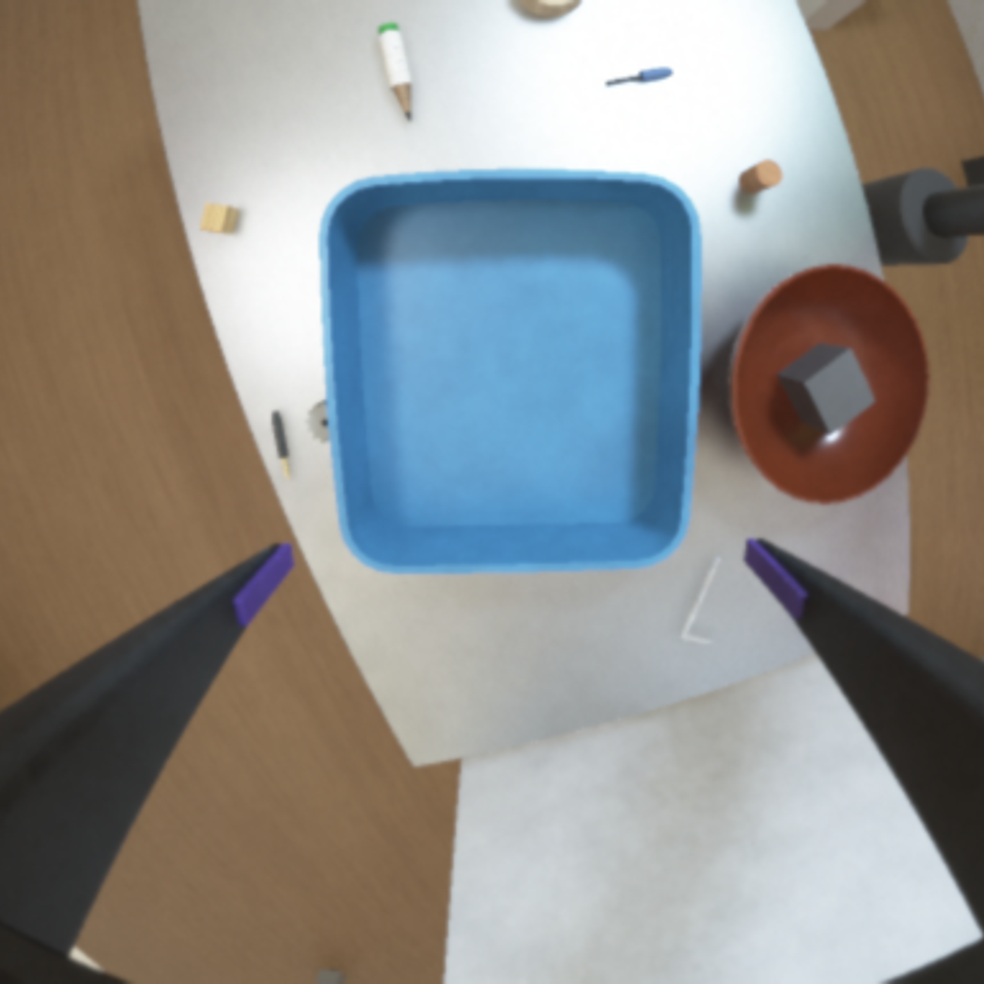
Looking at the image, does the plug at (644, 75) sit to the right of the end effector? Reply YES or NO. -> YES
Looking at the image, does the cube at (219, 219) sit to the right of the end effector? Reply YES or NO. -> NO
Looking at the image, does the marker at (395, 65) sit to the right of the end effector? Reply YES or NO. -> NO
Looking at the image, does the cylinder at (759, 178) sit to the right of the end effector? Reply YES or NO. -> YES
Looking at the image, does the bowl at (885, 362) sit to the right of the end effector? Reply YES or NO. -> YES
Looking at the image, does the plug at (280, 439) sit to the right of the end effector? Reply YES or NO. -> NO
